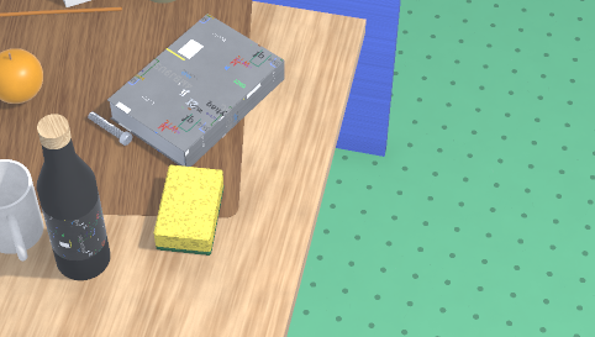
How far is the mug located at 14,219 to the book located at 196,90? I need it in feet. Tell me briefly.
Roughly 0.9 feet in a straight line.
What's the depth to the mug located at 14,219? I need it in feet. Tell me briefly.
Close to 4.4 feet.
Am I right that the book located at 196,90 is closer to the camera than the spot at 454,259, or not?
Yep.
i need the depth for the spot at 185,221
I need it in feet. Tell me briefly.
Estimated at 4.6 feet.
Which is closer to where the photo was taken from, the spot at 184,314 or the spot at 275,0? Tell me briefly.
It's the spot at 184,314.
